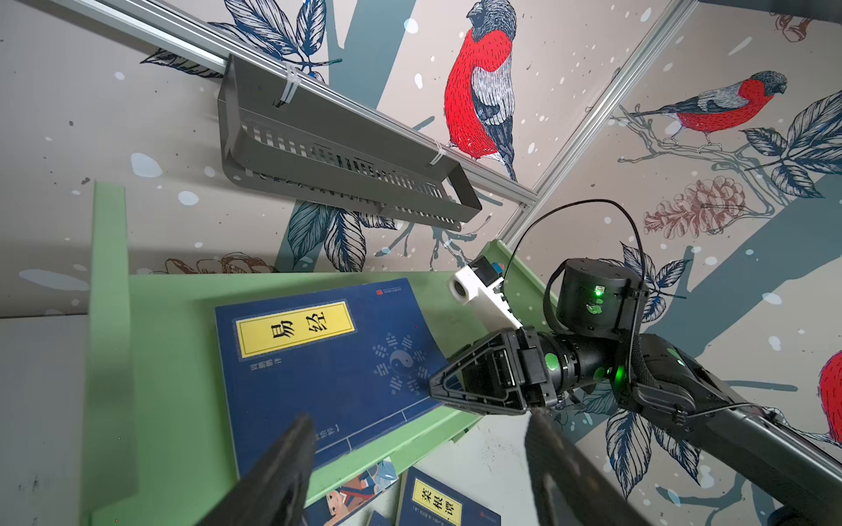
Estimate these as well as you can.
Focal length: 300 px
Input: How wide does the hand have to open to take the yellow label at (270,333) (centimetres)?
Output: 2.9 centimetres or so.
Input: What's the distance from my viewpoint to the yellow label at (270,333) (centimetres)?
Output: 23.6 centimetres or so.
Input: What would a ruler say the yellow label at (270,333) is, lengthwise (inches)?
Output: That's around 3.6 inches.
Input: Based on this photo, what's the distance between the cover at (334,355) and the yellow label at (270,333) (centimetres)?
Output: It comes to 5.4 centimetres.
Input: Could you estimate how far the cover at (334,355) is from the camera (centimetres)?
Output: Maybe 25.3 centimetres.
